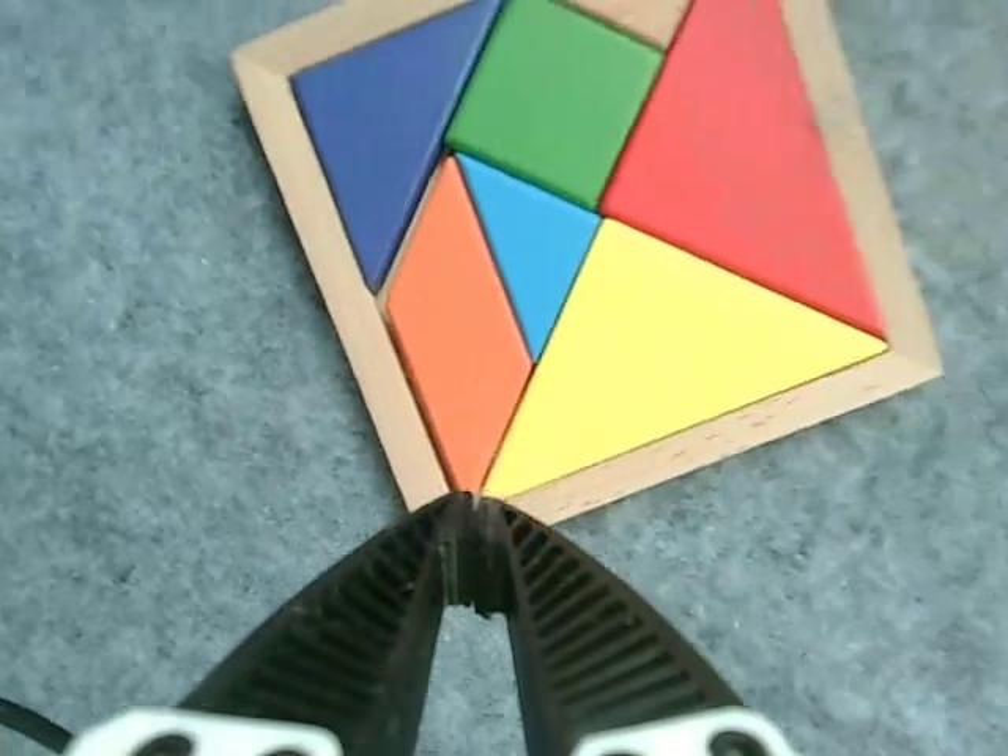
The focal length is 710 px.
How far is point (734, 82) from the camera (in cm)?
14.8
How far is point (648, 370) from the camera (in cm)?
15.4
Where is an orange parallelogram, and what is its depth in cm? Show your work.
Pixel: (459, 339)
Opposite edges: (398, 348), (510, 306)
Span in pixels = √((510 − 398)² + (348 − 306)²) = 120 px
True span ≈ 2.6 cm
Distance from the camera = focal length × true span / span in pixels = 710 × 2.6 / 120 = 15.4 cm
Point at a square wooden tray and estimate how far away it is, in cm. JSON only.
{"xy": [361, 300], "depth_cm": 15.5}
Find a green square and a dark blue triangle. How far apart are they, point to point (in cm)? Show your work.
Green square: pixel (552, 95), depth ≈ 14.9 cm
Dark blue triangle: pixel (378, 126), depth ≈ 15.1 cm
Difference in the image plane ≈ 3.7 cm
Depth difference = 15.1 − 14.9 = 0.2 cm
Distance = √(difference in the image plane² + depth difference²) = √(3.7² + 0.2²) = 3.7 cm
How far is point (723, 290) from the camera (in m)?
0.152
